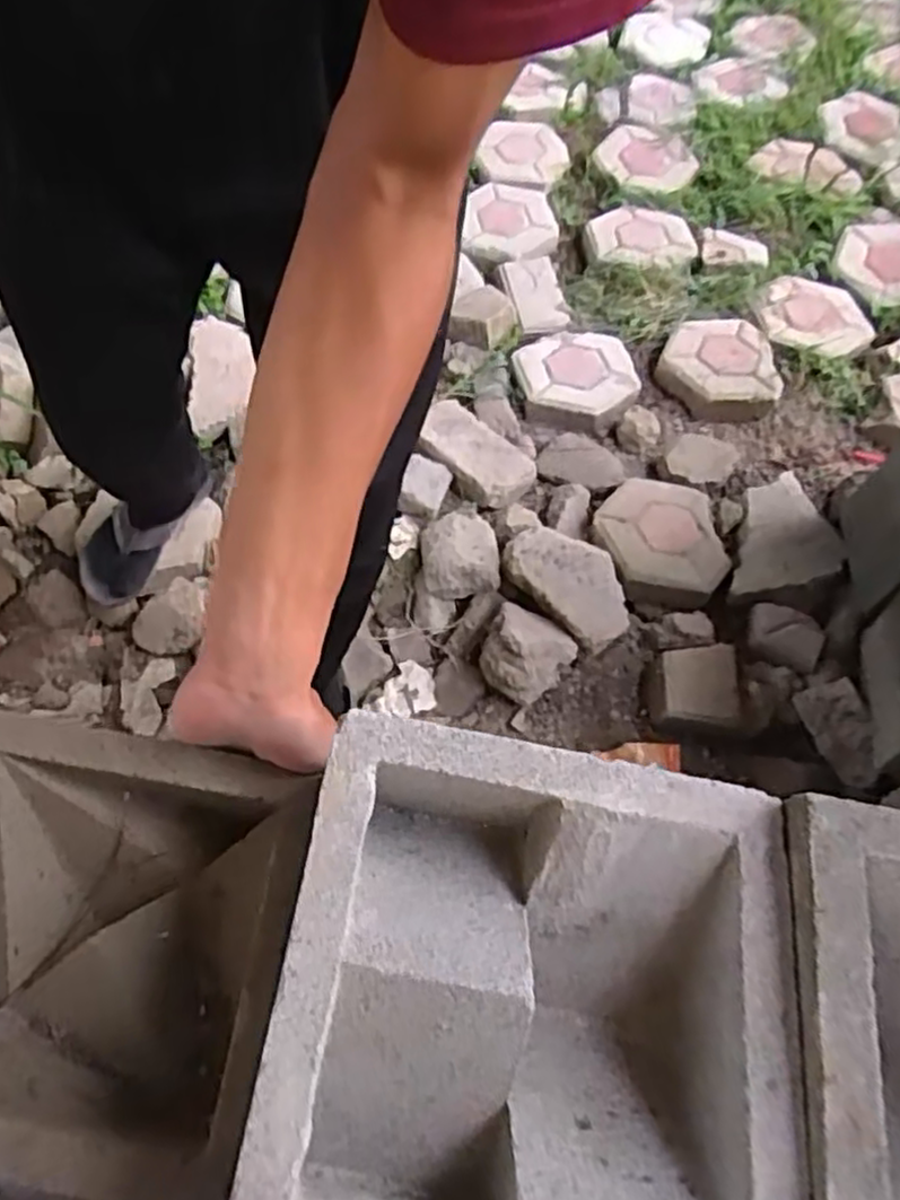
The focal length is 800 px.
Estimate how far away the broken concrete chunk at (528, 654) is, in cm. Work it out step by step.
Edges: (492, 619), (569, 667)
True size ≈ 12.3 cm
Size in the image = √((569 - 492)² + (667 - 619)²) = 91 px
Depth = focal length · true size / size in the image = 800 · 12.3 / 91 = 108.1 cm
